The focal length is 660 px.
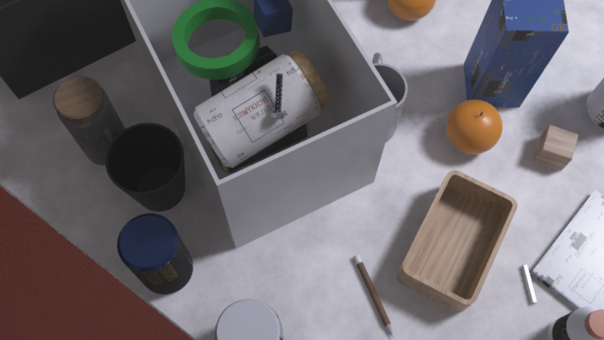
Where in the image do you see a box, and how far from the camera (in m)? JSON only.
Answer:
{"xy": [515, 42], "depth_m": 0.772}

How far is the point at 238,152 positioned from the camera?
2.468ft

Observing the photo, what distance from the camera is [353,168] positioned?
2.577ft

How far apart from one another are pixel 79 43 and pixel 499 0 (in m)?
0.544

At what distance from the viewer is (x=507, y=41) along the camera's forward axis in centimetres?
77.1

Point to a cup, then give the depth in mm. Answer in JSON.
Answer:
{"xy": [148, 165], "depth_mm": 866}

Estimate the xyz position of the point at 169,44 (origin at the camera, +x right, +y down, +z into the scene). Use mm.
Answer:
(-182, -173, 914)

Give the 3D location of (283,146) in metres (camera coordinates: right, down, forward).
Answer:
(-0.024, -0.031, 0.855)

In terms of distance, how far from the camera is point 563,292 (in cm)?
80.9

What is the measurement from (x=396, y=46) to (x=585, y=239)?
367 millimetres

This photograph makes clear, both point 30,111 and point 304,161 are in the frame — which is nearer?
point 304,161

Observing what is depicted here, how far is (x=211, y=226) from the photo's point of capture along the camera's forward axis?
2.788 feet

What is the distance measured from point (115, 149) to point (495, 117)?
1.557 feet

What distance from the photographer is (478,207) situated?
33.84 inches

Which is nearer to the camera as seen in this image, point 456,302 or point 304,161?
point 304,161

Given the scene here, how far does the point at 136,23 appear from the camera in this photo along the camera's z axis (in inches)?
27.80

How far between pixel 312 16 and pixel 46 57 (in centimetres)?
36.2

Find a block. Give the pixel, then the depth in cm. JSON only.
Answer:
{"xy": [556, 147], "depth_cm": 85.4}

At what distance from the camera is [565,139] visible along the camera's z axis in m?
0.858
